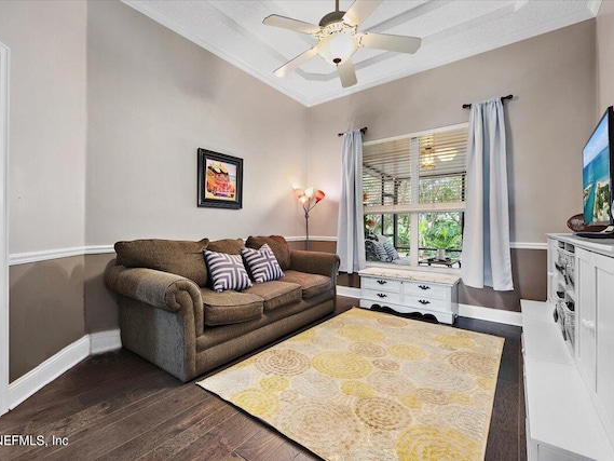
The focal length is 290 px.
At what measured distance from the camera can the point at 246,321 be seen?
225 cm

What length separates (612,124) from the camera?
1.52 meters

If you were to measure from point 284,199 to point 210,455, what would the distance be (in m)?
3.34

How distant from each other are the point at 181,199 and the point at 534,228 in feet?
12.0

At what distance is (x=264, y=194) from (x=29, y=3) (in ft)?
8.73

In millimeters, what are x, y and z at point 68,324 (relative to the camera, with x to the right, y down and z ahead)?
(-1767, 694, 2089)

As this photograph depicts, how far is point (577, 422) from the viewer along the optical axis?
3.81 ft

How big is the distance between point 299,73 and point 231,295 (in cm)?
308

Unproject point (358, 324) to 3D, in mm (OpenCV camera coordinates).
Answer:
(533, 981, 3079)

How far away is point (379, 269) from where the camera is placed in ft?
12.8

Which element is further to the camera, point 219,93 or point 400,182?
point 400,182

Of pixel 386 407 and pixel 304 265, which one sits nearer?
pixel 386 407

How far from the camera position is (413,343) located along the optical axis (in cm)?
262

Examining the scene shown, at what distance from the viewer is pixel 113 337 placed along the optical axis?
7.94ft

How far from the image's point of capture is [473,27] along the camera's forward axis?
10.1 feet

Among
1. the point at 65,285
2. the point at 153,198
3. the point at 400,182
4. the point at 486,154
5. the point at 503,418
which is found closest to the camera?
the point at 503,418

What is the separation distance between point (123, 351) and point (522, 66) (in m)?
4.76

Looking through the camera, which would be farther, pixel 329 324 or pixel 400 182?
pixel 400 182

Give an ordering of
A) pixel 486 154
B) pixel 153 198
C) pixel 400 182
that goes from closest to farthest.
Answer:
pixel 153 198 → pixel 486 154 → pixel 400 182

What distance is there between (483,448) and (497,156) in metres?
2.83

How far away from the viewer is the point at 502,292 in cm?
329

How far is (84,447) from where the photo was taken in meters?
1.33

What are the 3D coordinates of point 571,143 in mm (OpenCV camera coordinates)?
(2566, -852, 2954)
